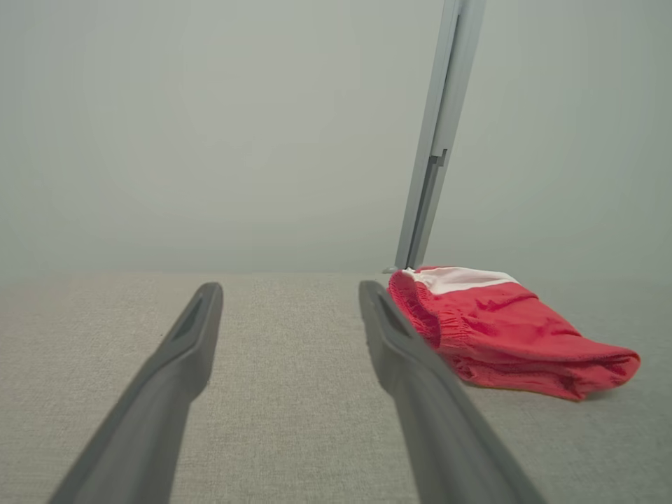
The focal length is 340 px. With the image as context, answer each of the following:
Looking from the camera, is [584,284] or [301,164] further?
[301,164]

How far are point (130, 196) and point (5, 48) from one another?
0.293 metres

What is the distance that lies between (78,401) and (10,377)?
0.073 m

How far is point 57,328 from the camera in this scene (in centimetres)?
29.6

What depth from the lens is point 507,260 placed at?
2.833 feet

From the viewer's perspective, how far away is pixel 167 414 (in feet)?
0.196

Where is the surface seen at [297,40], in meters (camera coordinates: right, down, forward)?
(-0.065, -0.360, 0.592)

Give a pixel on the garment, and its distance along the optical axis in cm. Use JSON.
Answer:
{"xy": [500, 333], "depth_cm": 30.7}

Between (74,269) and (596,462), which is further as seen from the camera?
(74,269)

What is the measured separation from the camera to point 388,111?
0.674 meters

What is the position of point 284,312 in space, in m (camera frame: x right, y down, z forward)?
(-0.054, 0.064, 0.356)

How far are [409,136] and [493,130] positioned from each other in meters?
0.176

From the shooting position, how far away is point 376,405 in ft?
0.832

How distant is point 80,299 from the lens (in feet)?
1.140

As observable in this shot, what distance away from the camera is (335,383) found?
0.268 meters

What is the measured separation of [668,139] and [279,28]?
0.847 m

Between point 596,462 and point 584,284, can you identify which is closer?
point 596,462

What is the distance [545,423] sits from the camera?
0.259m
